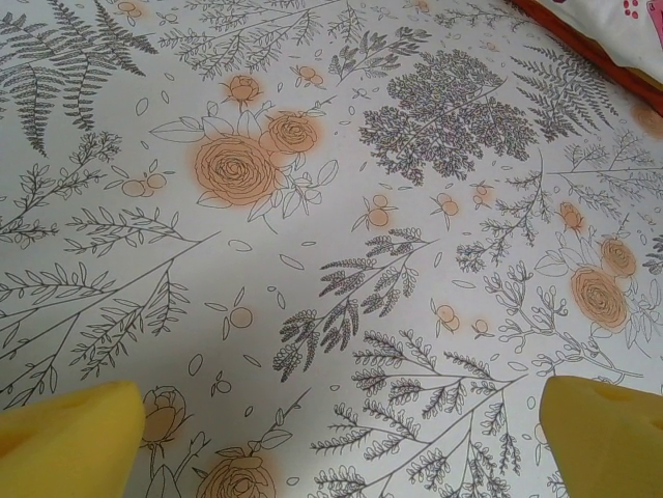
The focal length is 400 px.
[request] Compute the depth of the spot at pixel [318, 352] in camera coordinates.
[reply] 0.172 m
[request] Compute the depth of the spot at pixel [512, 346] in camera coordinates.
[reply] 0.202 m
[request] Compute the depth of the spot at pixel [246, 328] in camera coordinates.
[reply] 0.168 m
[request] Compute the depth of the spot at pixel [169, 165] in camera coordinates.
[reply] 0.192 m
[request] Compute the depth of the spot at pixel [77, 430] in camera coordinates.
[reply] 0.073 m
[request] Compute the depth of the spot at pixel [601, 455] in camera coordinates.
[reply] 0.075 m
